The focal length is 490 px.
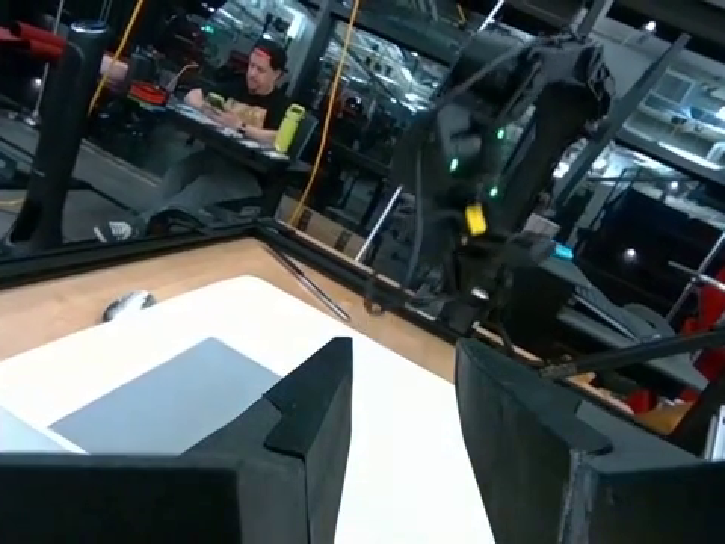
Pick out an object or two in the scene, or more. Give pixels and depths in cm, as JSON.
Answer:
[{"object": "person", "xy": [257, 83], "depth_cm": 323.9}]

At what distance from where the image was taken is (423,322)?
0.767 meters

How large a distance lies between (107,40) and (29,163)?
1.395m

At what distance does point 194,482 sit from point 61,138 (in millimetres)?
2513

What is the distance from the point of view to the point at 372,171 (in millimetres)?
3601

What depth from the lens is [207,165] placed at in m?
2.948

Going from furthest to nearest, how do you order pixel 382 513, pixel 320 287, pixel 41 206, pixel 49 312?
pixel 41 206 → pixel 320 287 → pixel 49 312 → pixel 382 513

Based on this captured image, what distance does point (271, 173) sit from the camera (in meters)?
2.170

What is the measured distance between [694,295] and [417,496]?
2577 millimetres

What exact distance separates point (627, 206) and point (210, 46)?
3155mm

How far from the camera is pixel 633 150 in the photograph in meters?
3.398

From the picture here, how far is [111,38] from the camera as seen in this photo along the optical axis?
2.151 meters

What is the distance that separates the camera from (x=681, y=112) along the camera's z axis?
10.951ft

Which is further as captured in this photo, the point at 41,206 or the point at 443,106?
the point at 41,206

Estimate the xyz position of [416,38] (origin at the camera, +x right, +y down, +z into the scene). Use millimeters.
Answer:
(384, -1688, 3556)

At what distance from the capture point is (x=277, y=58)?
11.040 feet

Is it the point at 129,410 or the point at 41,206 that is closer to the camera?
the point at 129,410

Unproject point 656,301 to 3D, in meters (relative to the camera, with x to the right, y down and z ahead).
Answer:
(1.979, 0.199, 3.334)
